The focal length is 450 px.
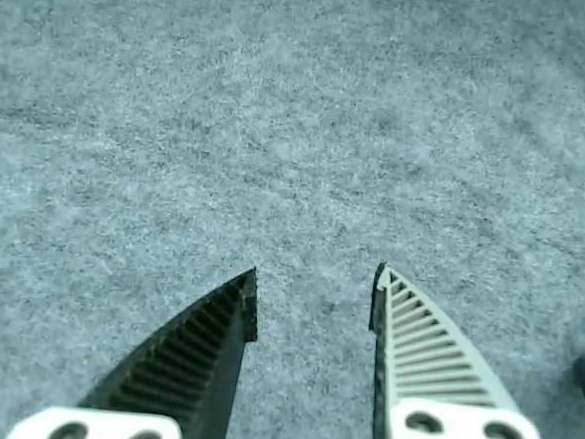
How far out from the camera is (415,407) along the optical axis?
77 mm

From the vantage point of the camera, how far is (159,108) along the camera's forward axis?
0.178 metres

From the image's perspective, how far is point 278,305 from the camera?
0.542ft

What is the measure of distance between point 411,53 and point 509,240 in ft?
0.283

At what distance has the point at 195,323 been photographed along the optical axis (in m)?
0.105

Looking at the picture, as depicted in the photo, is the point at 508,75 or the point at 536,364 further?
the point at 508,75

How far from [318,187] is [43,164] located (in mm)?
105

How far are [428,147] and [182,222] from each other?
0.102m

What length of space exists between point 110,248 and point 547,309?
0.165m

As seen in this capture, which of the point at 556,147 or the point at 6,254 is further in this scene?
the point at 556,147

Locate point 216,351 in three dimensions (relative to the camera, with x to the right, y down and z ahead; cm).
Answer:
(-1.7, 2.9, 10.0)

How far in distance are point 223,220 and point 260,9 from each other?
3.62 inches

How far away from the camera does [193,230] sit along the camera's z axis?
168mm

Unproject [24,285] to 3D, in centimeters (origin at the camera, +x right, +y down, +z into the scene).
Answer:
(-9.6, 2.4, 16.0)

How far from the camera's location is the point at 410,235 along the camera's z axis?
174 mm

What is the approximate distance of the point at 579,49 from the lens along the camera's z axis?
198 millimetres

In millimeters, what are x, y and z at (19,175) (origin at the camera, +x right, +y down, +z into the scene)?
(-102, -16, 168)

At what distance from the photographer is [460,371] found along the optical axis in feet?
0.293

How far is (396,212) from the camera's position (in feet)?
0.577
